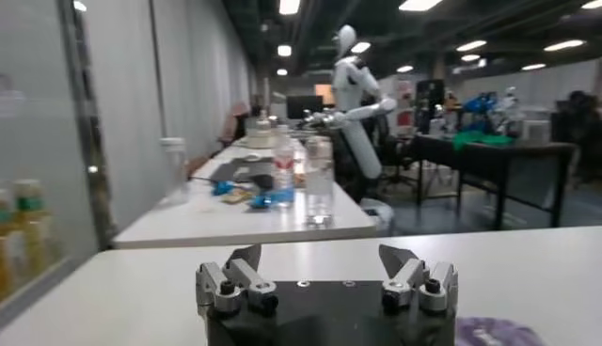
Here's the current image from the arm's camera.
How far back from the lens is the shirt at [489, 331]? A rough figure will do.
Roughly 35 cm.
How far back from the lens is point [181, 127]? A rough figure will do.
Roughly 345 cm.
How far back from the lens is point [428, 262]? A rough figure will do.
Roughly 54 cm.
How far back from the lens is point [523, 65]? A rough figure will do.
Roughly 680 cm.
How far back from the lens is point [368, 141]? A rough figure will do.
Roughly 233 cm.
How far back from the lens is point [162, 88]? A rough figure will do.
Roughly 293 cm.
